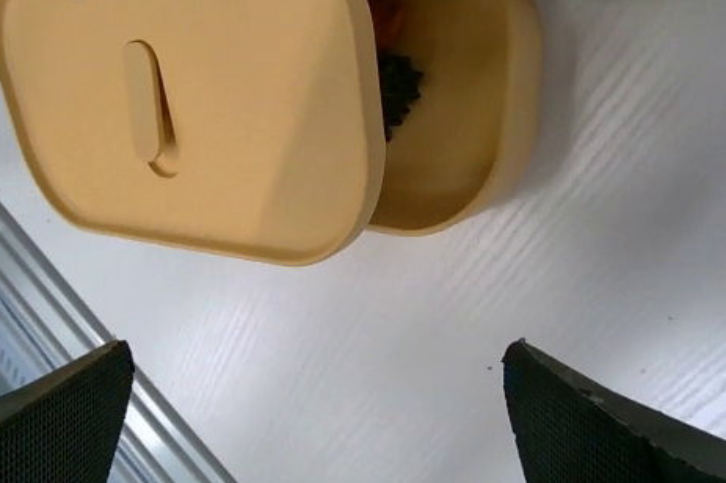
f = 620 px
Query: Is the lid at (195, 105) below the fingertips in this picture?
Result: no
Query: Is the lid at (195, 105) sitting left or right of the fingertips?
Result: left
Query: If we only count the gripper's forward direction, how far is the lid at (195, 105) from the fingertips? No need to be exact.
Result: 8 cm
